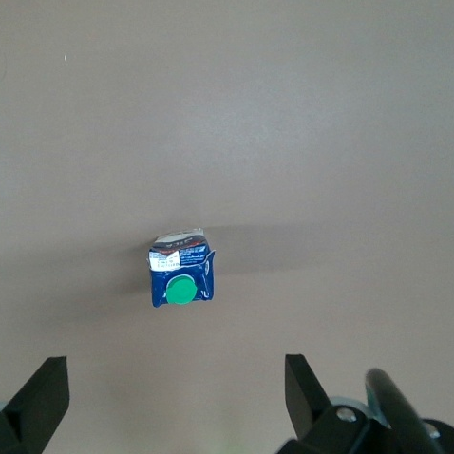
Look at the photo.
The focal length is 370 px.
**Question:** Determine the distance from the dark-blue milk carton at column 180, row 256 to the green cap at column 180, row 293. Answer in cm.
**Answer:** 4.0cm.

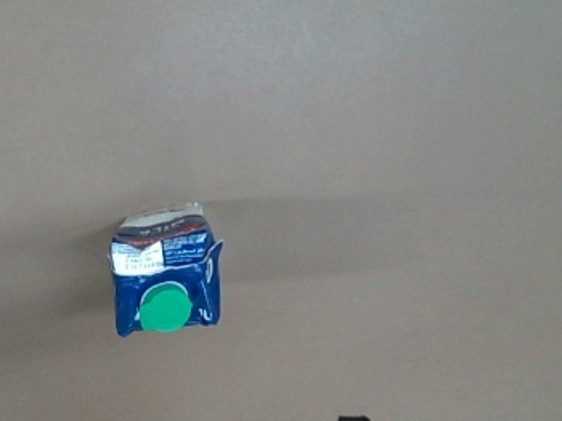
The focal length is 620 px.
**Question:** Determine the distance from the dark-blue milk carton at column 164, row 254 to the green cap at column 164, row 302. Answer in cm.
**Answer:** 3.1cm.

